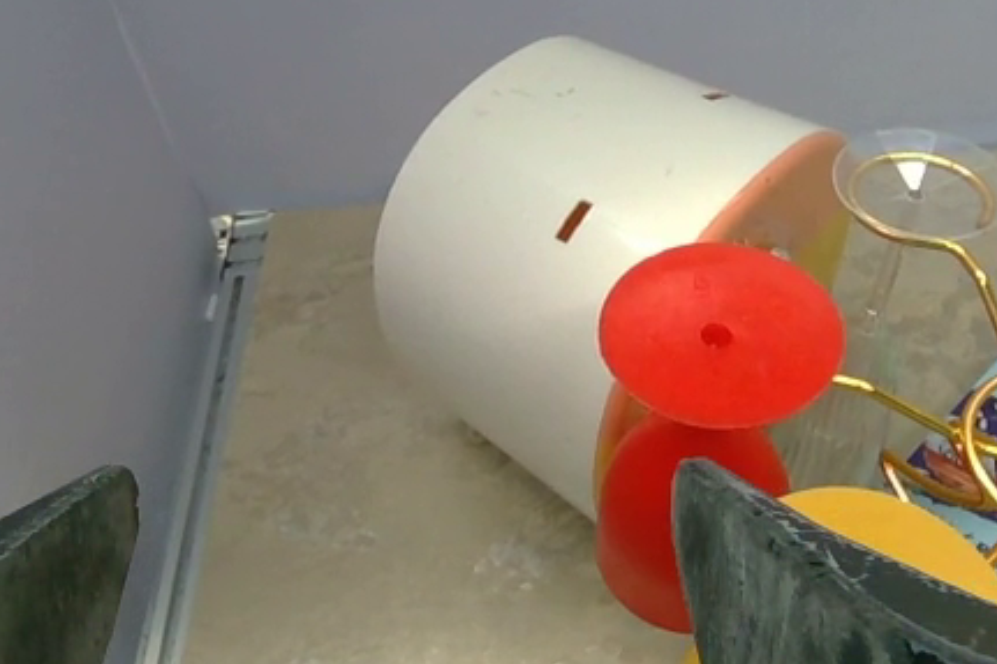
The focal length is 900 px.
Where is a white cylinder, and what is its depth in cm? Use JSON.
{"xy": [581, 160], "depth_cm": 43.2}
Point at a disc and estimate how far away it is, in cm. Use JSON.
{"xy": [720, 334], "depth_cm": 29.1}
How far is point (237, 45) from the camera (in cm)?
70.4
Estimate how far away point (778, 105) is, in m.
0.75
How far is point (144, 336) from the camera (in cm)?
67.5
